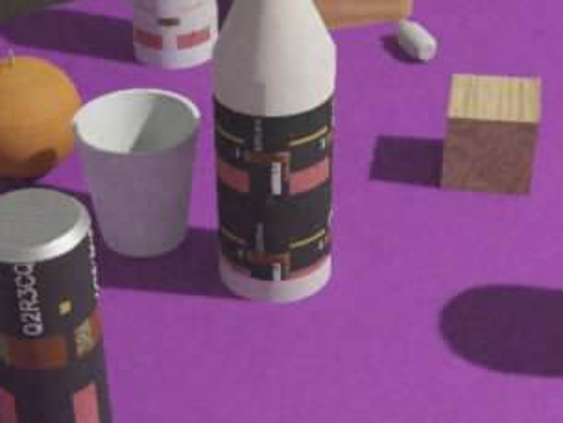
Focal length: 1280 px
Q1. how far the point at [109, 198] from the bottle at [274, 126]
Tell me briefly.
A1. Best guess: 12.1 centimetres.

Q2. Is the gap between the camera and the bottle at [274, 126] smaller than 100 centimetres? (yes/no)
A2. Yes.

Q3. Of the point at [78, 231] and the point at [248, 124], which has the smaller depth? Tell me briefly.
A3. The closer one is the point at [78, 231].

Q4. How far are the point at [248, 124] and the point at [309, 235] from each other? Tell me briefly.
A4. Estimated: 7.7 centimetres.

